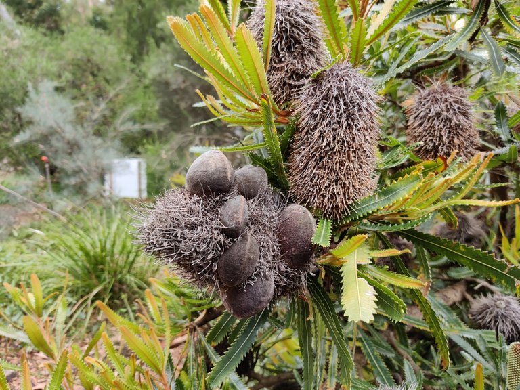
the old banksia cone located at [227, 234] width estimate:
7.8 centimetres.
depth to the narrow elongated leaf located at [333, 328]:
31.1 centimetres.
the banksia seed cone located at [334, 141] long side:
10.6 centimetres.
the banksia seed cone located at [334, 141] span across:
5.7 centimetres.
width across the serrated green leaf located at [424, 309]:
1.9 centimetres.
